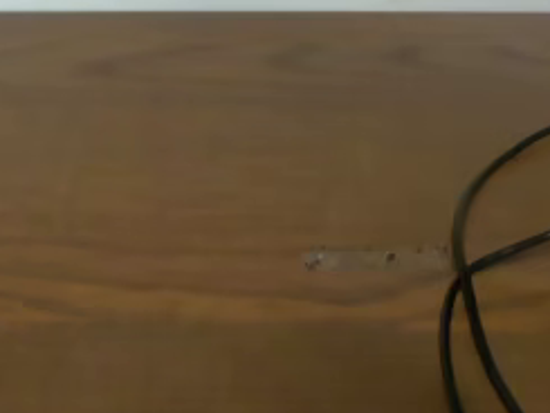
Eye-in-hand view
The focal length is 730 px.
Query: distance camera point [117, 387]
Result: About 0.299 meters from the camera.
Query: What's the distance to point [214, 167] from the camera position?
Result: 0.423 meters from the camera.
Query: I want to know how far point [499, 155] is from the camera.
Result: Its depth is about 0.437 meters.
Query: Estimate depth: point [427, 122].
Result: Looks like 0.466 meters.
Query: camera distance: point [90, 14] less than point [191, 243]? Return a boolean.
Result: False
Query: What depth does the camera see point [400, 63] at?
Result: Roughly 0.529 meters.
